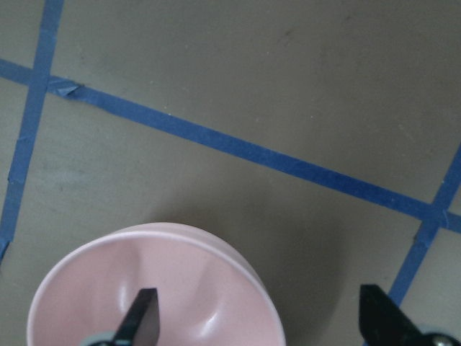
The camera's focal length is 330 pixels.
is the small deep pink bowl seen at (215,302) left of the jaws
yes

what's the forward distance to the small deep pink bowl from the fingertips along the gripper's pointing direction
Answer in a sentence.
Measured along the approach axis, the fingertips are short of the small deep pink bowl by 37 millimeters.

How far vertically does the small deep pink bowl sit from the gripper's forward line, in the gripper's own frame? Answer in a sentence.
The up/down offset of the small deep pink bowl from the tool axis, in the tool frame, is 23 millimeters down.

